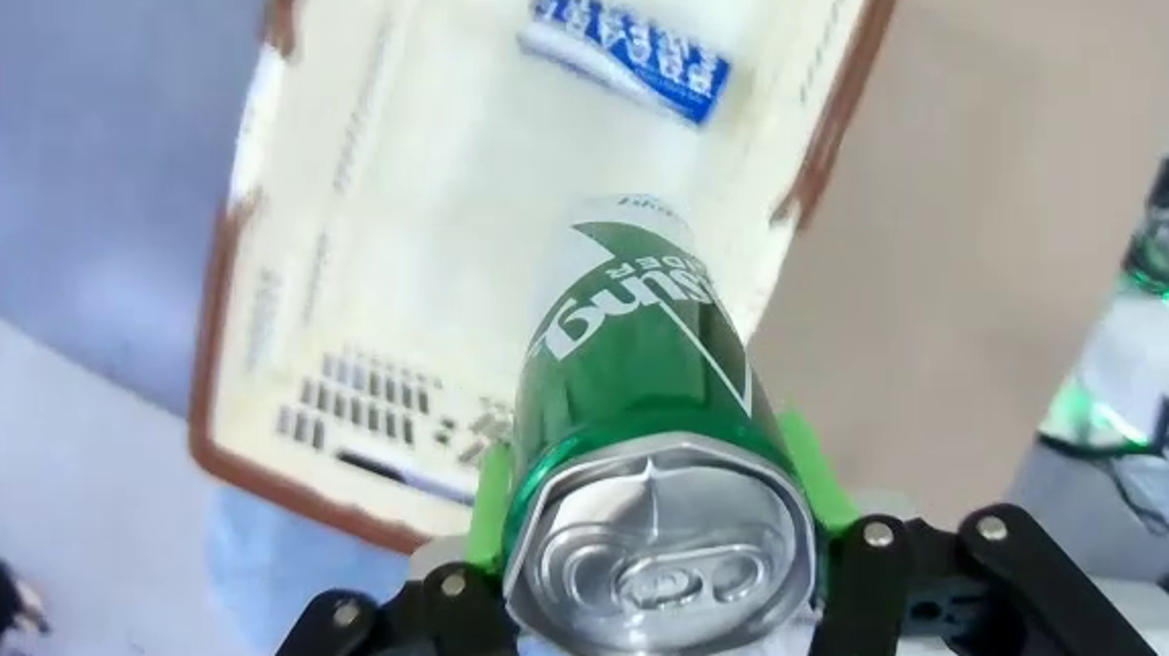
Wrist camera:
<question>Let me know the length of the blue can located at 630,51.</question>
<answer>0.127 m</answer>
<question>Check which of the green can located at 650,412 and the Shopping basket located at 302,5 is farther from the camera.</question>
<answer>the Shopping basket</answer>
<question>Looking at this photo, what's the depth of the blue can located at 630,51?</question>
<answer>0.436 m</answer>
